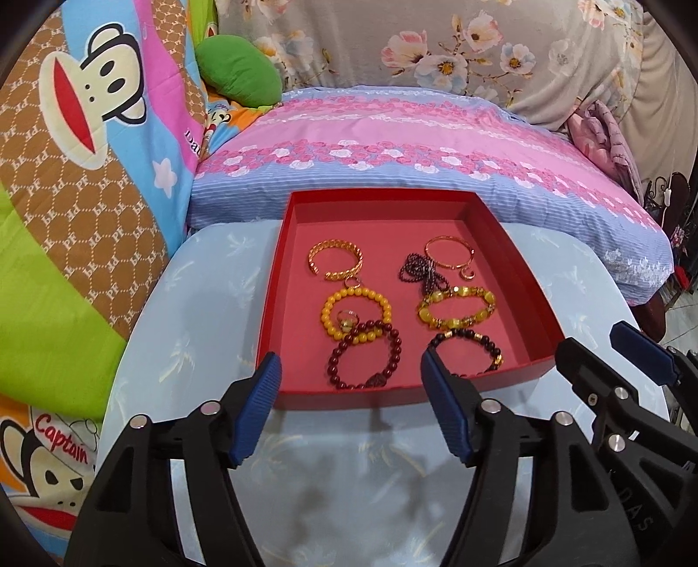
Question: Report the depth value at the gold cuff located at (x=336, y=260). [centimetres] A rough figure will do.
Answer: The camera is separated from the gold cuff located at (x=336, y=260) by 29cm.

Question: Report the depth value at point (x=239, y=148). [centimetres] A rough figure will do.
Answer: The camera is separated from point (x=239, y=148) by 45cm.

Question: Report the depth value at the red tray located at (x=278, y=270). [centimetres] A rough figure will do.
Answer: The camera is separated from the red tray located at (x=278, y=270) by 24cm.

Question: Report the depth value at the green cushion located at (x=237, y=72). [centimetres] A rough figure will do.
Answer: The camera is separated from the green cushion located at (x=237, y=72) by 54cm.

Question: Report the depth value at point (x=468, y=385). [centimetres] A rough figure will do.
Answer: The camera is separated from point (x=468, y=385) by 8cm.

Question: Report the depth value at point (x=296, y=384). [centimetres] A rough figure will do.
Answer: The camera is separated from point (x=296, y=384) by 20cm.

